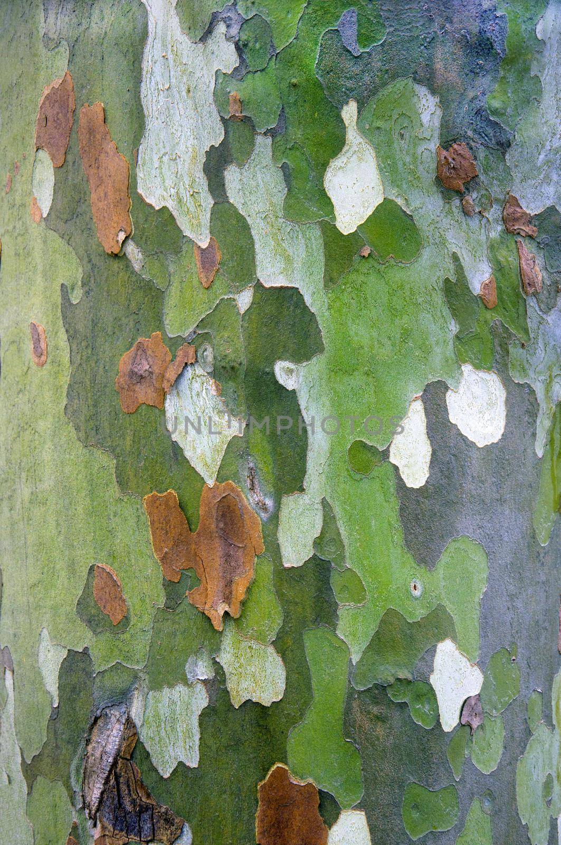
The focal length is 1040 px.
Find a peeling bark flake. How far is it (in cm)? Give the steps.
Position in the image: (105, 178)
Edges: (91, 105), (118, 251)
Size in pixels = sqrt((118 - 91)^2 + (251 - 105)^2) = 148 px
Physical size ≈ 8.2 cm
Depth = focal length * physical size / size in pixels = 1040 * 8.2 / 148 = 57.6 cm
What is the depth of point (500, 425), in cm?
54.5
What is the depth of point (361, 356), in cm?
52.5
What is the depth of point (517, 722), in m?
0.55
